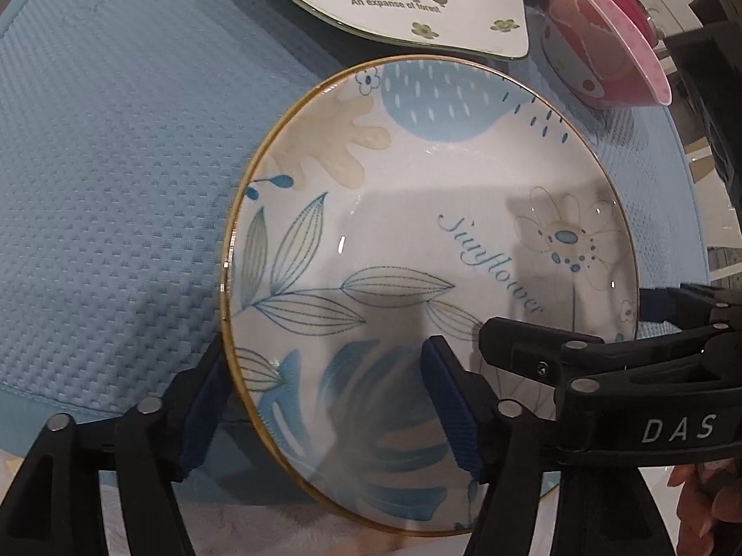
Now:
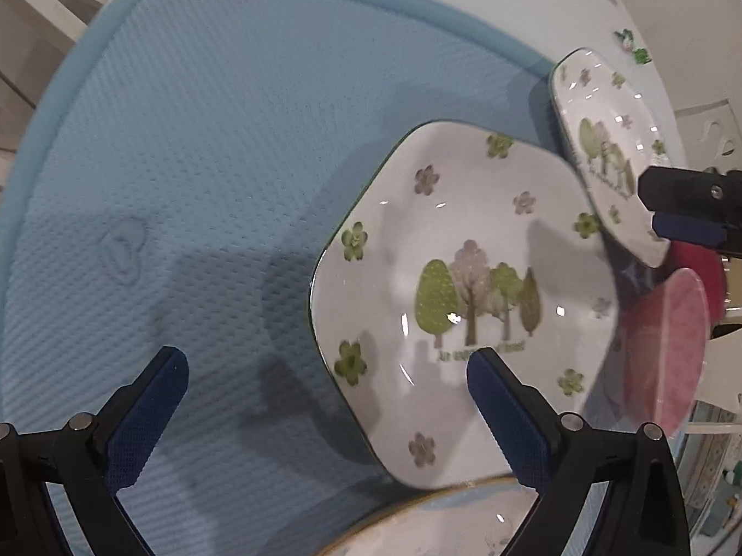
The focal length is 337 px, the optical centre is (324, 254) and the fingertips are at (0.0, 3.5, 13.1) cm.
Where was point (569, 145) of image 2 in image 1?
out of view
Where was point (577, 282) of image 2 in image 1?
out of view
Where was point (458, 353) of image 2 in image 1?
[371, 1]
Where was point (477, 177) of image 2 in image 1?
out of view
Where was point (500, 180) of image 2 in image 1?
out of view
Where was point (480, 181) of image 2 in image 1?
out of view
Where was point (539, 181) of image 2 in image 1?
out of view
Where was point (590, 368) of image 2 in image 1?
[516, 17]
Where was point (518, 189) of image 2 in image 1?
out of view
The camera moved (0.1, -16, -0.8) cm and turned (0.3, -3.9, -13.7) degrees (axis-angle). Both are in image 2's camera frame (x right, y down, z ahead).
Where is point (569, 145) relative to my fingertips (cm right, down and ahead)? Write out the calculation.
In image 1: out of view, so can't triangulate
Depth ≈ 15.5 cm
Right of the camera ≈ 14.7 cm
Down from the camera ≈ -6.5 cm
From the fingertips = (right, down, depth) - fingertips = (14.7, -6.5, 15.5) - (0.0, 3.5, 13.1) = (14.7, -10.0, 2.4) cm
Between the fingers? no
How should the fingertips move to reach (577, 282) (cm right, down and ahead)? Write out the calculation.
In image 1: out of view, so can't triangulate
Depth ≈ 14.4 cm
Right of the camera ≈ 13.6 cm
Down from the camera ≈ 1.5 cm
From the fingertips = (right, down, depth) - fingertips = (13.6, 1.5, 14.4) - (0.0, 3.5, 13.1) = (13.6, -2.0, 1.3) cm
Between the fingers? no
